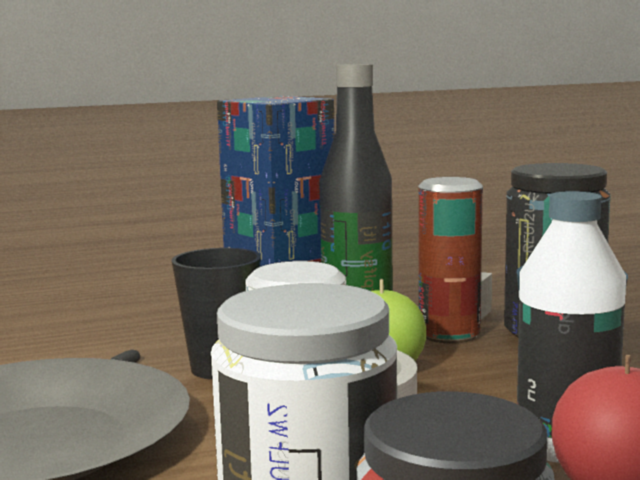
Looking through the camera, the point at (283,1) is about 368 cm away.
The distance from the jar seen at (299,380) to the bottle seen at (357,188) is 38 cm.
The estimated depth of the can seen at (450,258) from the camera is 77 cm.
The point at (363,275) is at a depth of 77 cm.
